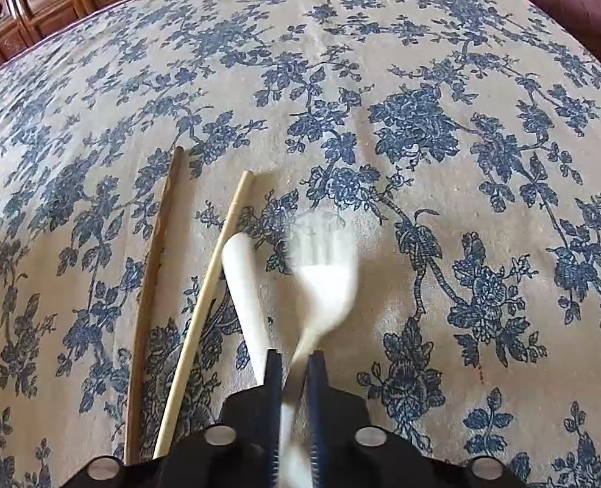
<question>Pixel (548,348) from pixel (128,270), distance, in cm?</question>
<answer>19.1</answer>
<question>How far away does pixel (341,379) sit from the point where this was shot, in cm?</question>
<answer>12.9</answer>
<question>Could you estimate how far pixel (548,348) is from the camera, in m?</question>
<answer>0.118</answer>
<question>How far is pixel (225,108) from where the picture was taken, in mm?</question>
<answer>229</answer>
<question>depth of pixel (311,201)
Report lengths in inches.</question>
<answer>6.8</answer>
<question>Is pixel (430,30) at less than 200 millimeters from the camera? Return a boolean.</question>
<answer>False</answer>
